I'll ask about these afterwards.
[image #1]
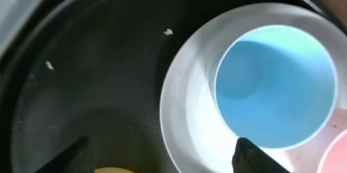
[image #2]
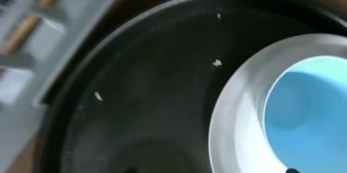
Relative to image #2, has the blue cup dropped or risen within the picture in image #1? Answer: risen
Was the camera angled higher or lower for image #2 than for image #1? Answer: higher
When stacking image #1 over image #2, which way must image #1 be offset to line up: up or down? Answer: down
